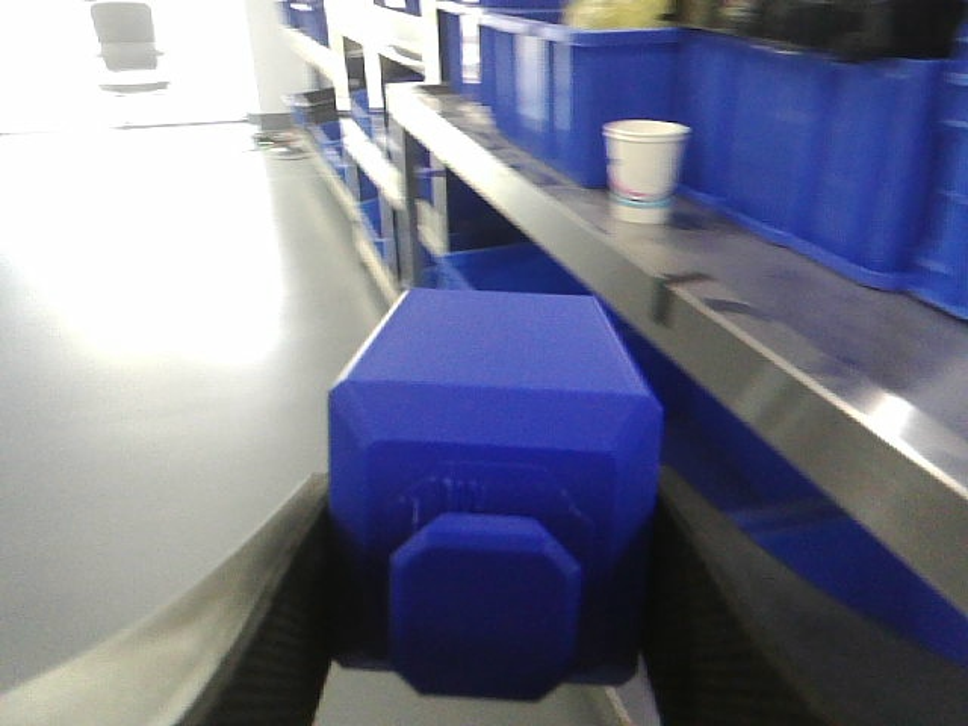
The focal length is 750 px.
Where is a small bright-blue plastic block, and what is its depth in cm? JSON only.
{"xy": [492, 437], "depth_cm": 10.4}
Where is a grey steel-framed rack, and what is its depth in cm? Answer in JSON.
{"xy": [757, 380], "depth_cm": 50.0}
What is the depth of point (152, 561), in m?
1.586
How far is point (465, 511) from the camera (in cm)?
10.4
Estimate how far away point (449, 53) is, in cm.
148.9
